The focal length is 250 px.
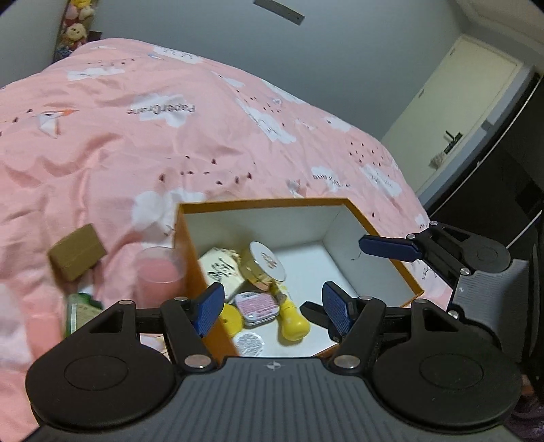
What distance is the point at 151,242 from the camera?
31.9cm

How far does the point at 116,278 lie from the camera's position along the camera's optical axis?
259 millimetres

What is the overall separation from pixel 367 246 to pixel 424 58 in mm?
2739

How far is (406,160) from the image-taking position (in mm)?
2231

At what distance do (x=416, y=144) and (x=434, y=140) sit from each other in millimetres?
210

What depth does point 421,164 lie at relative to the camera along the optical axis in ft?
6.769

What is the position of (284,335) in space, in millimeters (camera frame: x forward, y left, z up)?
(319, -15, -148)

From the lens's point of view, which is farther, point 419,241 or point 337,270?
point 337,270

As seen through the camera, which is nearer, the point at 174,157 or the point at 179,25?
the point at 174,157

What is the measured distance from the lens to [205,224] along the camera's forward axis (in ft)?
1.064

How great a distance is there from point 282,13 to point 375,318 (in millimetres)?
2189

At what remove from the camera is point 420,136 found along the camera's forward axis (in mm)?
2088

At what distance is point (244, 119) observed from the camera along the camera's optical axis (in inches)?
24.74

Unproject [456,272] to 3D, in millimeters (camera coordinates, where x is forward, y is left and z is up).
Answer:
(142, -130, -33)

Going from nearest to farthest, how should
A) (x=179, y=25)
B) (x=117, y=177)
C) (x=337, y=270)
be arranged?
(x=117, y=177), (x=337, y=270), (x=179, y=25)

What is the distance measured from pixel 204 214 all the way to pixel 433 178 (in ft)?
7.473

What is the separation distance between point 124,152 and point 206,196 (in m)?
0.164

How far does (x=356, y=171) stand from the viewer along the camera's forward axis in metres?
0.916

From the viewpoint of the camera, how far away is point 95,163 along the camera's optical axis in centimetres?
32.8

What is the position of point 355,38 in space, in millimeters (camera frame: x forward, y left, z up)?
(1663, -715, 1629)

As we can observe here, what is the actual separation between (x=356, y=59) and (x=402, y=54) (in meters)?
0.517

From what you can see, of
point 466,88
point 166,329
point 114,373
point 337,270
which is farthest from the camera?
point 466,88

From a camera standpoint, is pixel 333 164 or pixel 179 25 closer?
pixel 333 164
